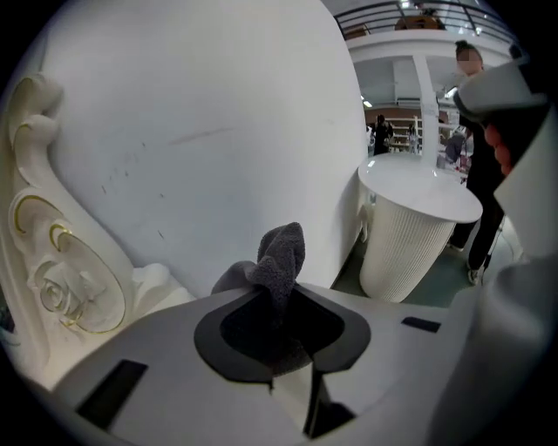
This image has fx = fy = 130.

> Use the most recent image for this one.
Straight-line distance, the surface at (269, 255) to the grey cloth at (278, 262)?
The distance is about 0.4 inches.
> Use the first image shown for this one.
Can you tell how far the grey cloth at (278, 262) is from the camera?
Maybe 3.7 inches.
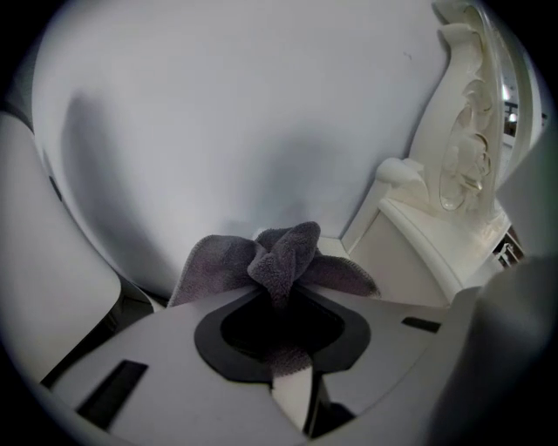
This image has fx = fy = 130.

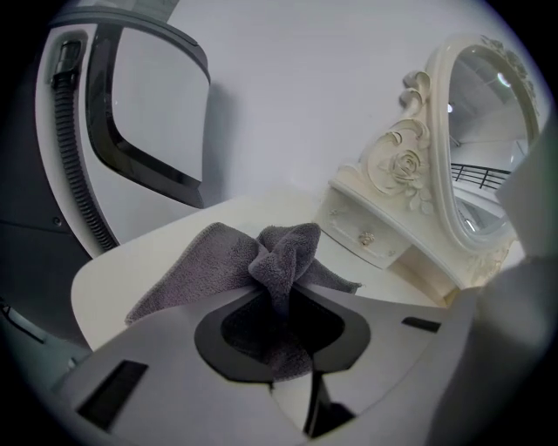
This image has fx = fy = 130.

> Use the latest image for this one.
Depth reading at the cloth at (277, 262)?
3.8 inches or so.
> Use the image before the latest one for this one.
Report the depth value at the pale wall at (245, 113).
Its depth is about 3.8 inches.
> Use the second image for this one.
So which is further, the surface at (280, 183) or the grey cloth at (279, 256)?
The surface at (280, 183) is more distant.
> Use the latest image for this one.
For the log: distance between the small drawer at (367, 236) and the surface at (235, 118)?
approx 19.6 inches
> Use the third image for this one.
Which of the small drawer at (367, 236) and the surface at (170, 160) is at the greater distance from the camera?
The surface at (170, 160) is more distant.
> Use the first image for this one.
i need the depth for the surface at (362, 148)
30.4 inches, roughly.
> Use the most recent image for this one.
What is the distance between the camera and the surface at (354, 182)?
Depth: 10.4 inches.
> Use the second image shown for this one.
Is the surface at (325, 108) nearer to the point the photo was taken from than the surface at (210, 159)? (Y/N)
Y
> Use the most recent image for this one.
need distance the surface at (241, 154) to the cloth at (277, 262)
16.7 inches
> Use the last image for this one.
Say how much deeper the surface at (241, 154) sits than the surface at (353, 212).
8.7 inches.
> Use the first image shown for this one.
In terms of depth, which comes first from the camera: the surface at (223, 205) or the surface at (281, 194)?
Should be the surface at (223, 205).
